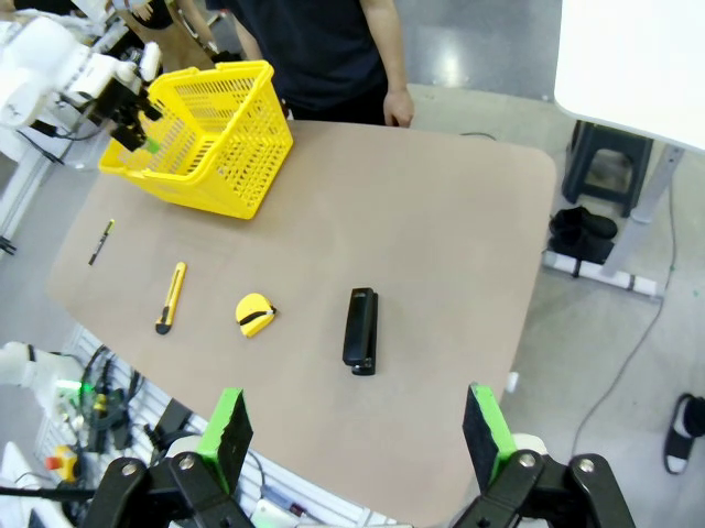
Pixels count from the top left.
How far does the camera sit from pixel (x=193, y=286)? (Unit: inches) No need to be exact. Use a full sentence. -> In this image, the depth of pixel (x=193, y=286) is roughly 28 in.
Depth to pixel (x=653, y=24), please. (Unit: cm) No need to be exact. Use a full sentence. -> Looking through the camera, pixel (x=653, y=24) is about 63 cm away.
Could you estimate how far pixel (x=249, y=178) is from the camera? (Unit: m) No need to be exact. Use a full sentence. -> From the lens, pixel (x=249, y=178) is about 0.67 m away.
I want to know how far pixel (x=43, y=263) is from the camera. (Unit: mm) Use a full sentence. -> Pixel (x=43, y=263) is at a depth of 2570 mm.
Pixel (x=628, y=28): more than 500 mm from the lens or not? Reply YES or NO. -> YES
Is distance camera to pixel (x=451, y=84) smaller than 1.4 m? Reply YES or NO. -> NO
